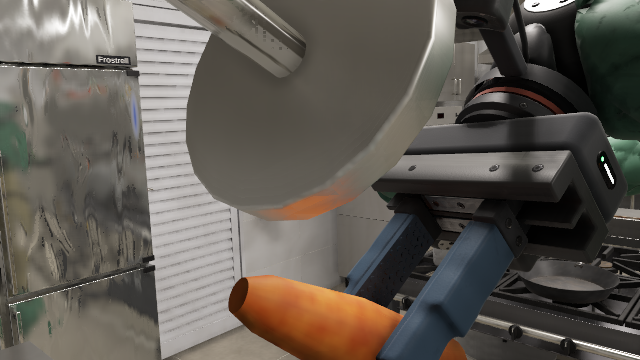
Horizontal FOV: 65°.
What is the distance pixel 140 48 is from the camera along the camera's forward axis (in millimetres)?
2754

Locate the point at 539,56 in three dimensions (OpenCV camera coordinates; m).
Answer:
(0.112, -0.063, 0.256)

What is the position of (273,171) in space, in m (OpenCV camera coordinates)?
(-0.016, -0.003, 0.169)

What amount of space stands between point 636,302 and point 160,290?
2.419 meters

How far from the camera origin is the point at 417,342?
0.626 ft

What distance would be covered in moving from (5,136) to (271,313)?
172.8 cm

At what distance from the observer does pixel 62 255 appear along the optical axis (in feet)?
5.711

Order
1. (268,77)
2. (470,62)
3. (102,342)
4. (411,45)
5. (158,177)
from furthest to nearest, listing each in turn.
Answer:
1. (470,62)
2. (158,177)
3. (102,342)
4. (268,77)
5. (411,45)

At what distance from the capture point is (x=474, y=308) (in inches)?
8.03

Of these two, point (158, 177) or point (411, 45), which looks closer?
point (411, 45)

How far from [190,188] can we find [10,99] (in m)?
1.515

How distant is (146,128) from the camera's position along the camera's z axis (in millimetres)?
2808

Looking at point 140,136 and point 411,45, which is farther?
point 140,136

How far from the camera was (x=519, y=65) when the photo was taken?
24.3cm

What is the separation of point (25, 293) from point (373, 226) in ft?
8.400

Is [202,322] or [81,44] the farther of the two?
[202,322]

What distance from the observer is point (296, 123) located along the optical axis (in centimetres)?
17.0

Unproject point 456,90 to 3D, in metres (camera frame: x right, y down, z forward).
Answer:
(1.288, -0.845, 4.714)

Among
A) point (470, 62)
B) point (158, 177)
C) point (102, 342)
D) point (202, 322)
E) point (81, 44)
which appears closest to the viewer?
point (81, 44)

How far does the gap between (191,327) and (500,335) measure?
2.128 metres

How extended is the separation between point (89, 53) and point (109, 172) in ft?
1.405

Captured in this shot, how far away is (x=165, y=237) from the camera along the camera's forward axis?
2.953 meters

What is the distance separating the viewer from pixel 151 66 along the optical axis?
2811 mm
